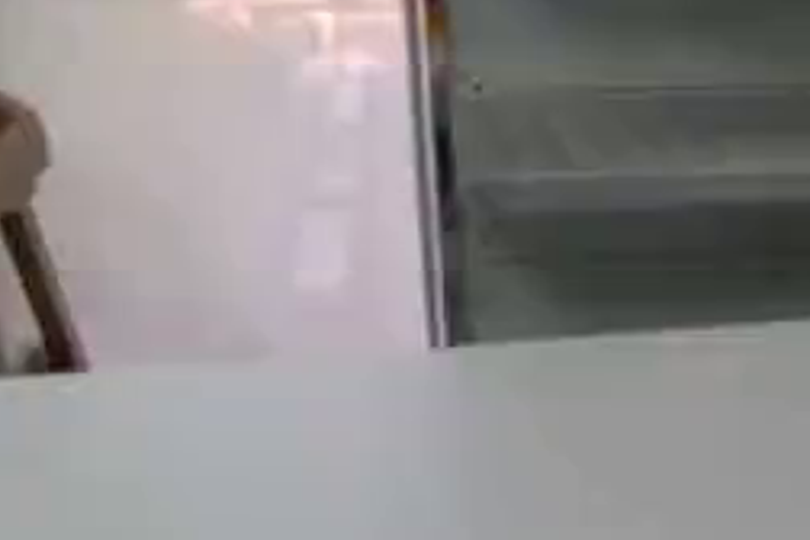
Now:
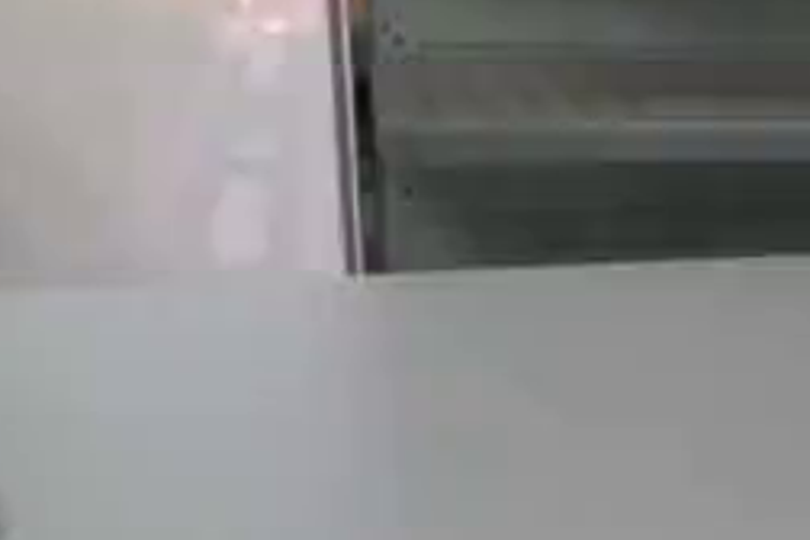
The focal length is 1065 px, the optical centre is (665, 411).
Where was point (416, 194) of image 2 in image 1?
[494, 242]
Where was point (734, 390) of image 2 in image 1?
out of view
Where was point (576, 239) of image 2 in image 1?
[654, 278]
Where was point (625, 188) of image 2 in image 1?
[702, 226]
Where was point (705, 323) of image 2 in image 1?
[792, 393]
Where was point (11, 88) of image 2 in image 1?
[110, 145]
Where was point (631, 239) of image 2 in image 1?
[709, 277]
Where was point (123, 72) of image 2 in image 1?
[214, 126]
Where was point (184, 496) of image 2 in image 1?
out of view
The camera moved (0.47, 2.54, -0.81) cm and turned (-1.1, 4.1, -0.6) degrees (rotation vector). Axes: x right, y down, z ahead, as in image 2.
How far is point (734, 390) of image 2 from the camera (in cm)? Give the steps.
Same point in image 1: out of view, so can't triangulate
Depth by eye ~ 46.7 cm
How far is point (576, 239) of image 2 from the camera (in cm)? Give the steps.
Same point in image 1: (654, 278)
Lens distortion: small
Without the rotation = (654, 278) rotated by (1.1, -4.1, 0.6) degrees = (579, 256)
Parallax in y = 256 - 239 = 17 px
Pixels from centre = 256 - 411 = -155 px
Depth = (focal length * move down - pixels from centre * move ahead) / parallax = (1065 * 2.54 - (-155) * (-0.81)) / 17 = (2705.1 - 125.55) / 17 = 2579.55 / 17 = 151.7 cm
